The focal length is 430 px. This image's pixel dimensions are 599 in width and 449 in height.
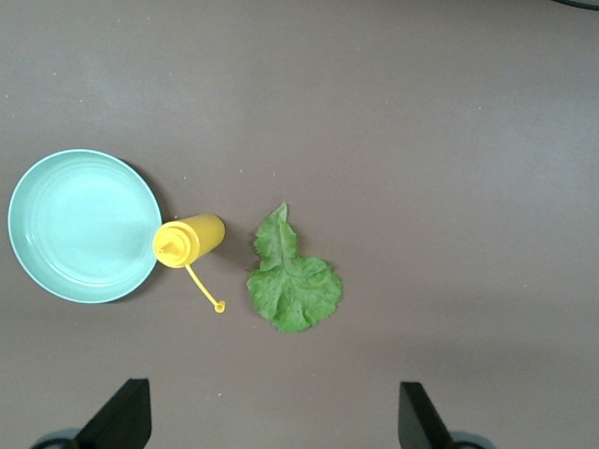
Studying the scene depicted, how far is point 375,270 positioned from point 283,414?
9.55 inches

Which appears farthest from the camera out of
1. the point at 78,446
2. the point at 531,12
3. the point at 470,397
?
the point at 470,397

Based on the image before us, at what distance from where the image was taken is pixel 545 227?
0.551 metres

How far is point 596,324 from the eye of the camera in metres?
0.563

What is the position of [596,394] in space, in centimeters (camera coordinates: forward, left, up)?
(57.4, -41.5, -23.8)

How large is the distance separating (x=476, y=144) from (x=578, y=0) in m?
0.211

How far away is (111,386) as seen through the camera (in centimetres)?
59.4

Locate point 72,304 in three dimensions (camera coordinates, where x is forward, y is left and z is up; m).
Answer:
(0.582, 0.311, -0.110)

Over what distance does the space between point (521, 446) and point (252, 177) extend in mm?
534

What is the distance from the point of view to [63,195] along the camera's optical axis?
55.9 cm

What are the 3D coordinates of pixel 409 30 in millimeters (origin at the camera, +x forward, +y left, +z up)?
(531, -138, 242)

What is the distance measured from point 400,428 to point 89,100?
0.560 metres

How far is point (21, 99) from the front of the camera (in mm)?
554

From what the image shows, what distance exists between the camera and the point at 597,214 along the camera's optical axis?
54.7 centimetres

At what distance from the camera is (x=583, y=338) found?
565 mm

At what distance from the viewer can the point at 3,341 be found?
0.591 meters

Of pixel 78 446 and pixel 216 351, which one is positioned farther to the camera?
pixel 216 351

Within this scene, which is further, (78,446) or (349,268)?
(349,268)

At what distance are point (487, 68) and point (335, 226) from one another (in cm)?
27.7

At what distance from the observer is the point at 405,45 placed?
53.3 cm

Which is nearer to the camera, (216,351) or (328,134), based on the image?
(328,134)

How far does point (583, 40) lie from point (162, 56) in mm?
528

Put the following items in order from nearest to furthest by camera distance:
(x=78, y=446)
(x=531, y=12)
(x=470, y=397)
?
(x=78, y=446), (x=531, y=12), (x=470, y=397)
